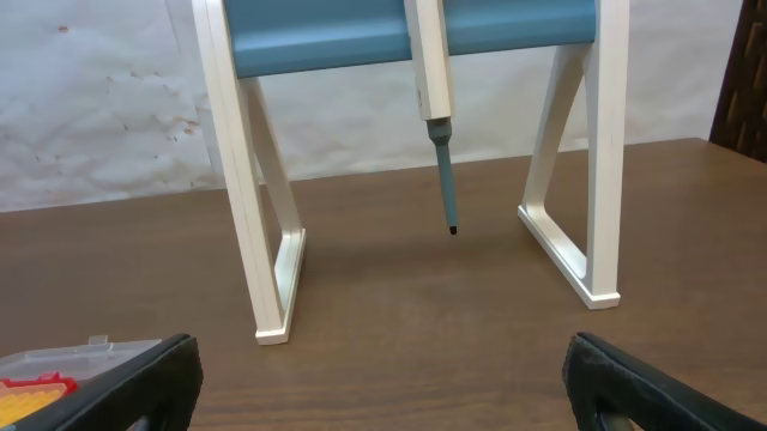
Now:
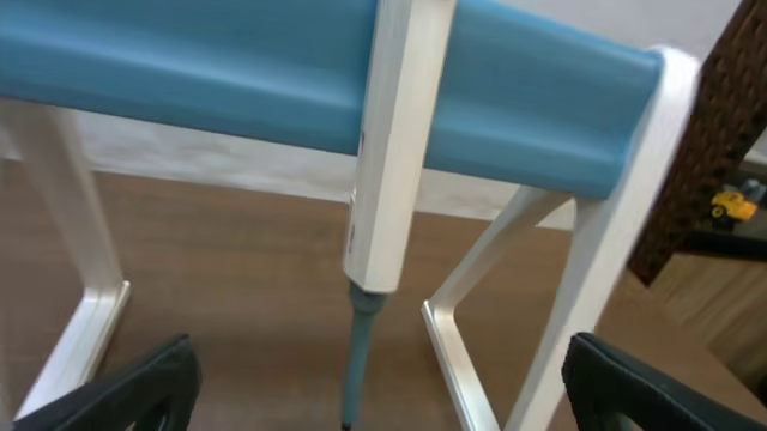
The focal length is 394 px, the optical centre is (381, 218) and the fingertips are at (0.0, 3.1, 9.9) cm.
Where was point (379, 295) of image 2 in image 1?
[443, 121]
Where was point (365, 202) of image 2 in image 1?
[416, 62]
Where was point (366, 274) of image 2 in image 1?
[430, 110]
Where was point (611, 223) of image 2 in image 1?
[600, 56]
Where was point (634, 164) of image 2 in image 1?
[600, 8]
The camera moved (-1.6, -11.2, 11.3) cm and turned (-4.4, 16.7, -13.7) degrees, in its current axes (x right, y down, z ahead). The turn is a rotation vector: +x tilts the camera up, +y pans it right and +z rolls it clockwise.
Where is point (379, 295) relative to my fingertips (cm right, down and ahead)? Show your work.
Match in image 1: (443, 121)
Lens distortion: small
Without the rotation = (443, 121) rotated by (4.4, -16.7, 13.7) degrees = (354, 94)
Disparity in y = 94 - 295 = -201 px
Pixels from centre = 94 - 218 = -124 px
Depth = (focal length * move down - pixels from centre * move ahead) / disparity = (394 * (-11.2) - (-124) * 11.3) / (-201) = (-4412.8 - (-1401.2)) / (-201) = -3011.6 / (-201) = 15.0 cm
Right of the camera = (x - centre x) * depth / focal length = (379 - 381) * 15.0 / 394 = -0.1 cm
Down from the camera = (y - centre y) * depth / focal length = (295 - 218) * 15.0 / 394 = 2.9 cm
Offset = (right, down, depth) - fingertips = (-0.1, 2.9, 15.0) - (0.0, 3.1, 9.9) = (-0.1, -0.2, 5.1) cm
Between the fingers? no
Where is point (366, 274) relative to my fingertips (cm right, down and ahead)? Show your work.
Match in image 1: (430, 110)
Lens distortion: small
Without the rotation = (430, 110) rotated by (4.4, -16.7, 13.7) degrees = (344, 78)
Disparity in y = 78 - 274 = -196 px
Pixels from centre = 78 - 218 = -140 px
Depth = (focal length * move down - pixels from centre * move ahead) / disparity = (394 * (-11.2) - (-140) * 11.3) / (-196) = (-4412.8 - (-1582)) / (-196) = -2830.8 / (-196) = 14.4 cm
Right of the camera = (x - centre x) * depth / focal length = (366 - 381) * 14.4 / 394 = -0.5 cm
Down from the camera = (y - centre y) * depth / focal length = (274 - 218) * 14.4 / 394 = 2.0 cm
Offset = (right, down, depth) - fingertips = (-0.5, 2.0, 14.4) - (0.0, 3.1, 9.9) = (-0.5, -1.1, 4.5) cm
Between the fingers? no
